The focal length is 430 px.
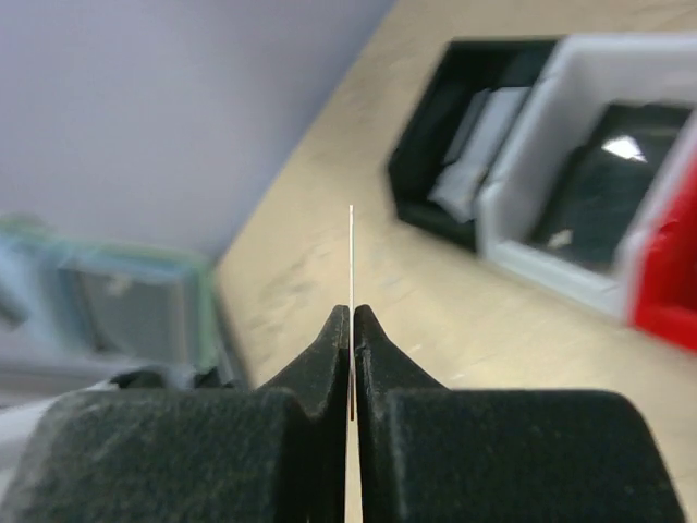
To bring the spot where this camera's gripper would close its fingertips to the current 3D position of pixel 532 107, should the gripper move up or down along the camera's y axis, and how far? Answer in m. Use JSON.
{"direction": "up", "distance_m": 0.139}

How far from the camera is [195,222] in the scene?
0.738 metres

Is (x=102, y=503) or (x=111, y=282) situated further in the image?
(x=111, y=282)

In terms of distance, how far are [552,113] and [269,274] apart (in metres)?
0.439

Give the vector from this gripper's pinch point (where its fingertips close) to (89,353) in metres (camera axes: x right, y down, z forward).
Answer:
(-0.163, 0.037, 0.111)

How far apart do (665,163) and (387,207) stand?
0.279 m

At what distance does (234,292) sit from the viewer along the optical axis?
697 millimetres

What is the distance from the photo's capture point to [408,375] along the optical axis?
86 mm

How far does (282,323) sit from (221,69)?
371mm

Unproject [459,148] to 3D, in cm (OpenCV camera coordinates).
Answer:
(10.8, -12.4, 44.5)

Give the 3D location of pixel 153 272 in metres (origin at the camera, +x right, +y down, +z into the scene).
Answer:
(-0.103, 0.003, 0.216)

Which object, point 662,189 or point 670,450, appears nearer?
point 662,189

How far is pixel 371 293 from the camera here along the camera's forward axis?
0.491m

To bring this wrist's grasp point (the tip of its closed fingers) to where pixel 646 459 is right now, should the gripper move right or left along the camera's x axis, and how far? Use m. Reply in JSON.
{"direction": "right", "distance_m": 0.023}

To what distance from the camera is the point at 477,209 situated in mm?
349

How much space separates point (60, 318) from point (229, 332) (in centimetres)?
44.4

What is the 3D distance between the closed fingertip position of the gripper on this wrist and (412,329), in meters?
0.300

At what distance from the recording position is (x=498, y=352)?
14.63 inches

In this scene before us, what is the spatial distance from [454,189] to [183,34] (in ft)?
1.382

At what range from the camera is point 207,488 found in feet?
0.098

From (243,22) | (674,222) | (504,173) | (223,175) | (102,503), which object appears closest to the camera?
(102,503)

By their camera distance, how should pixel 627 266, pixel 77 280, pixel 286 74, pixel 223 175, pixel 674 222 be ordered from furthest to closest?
1. pixel 223 175
2. pixel 286 74
3. pixel 627 266
4. pixel 674 222
5. pixel 77 280

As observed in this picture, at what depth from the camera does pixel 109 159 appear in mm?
614

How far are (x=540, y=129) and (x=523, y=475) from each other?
35.1 centimetres

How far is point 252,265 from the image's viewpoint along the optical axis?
2.238 feet

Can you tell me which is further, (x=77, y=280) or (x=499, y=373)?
(x=499, y=373)

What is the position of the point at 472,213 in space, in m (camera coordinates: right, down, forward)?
(0.111, -0.052, 0.407)
